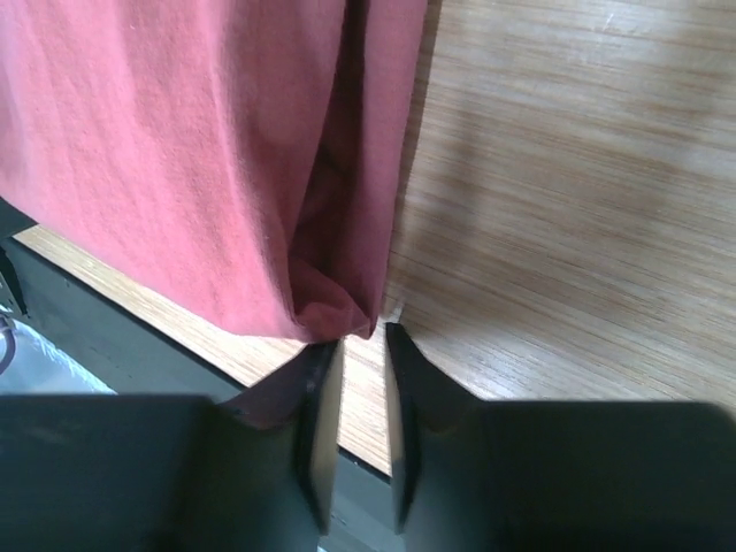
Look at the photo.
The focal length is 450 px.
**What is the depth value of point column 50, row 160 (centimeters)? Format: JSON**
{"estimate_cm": 14.1}

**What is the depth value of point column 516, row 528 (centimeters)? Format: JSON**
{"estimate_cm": 2.9}

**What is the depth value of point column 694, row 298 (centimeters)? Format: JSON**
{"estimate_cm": 9.6}

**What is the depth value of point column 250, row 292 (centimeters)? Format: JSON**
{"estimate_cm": 12.1}

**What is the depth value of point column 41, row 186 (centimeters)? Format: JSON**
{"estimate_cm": 15.0}

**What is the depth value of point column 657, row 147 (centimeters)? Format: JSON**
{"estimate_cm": 8.6}

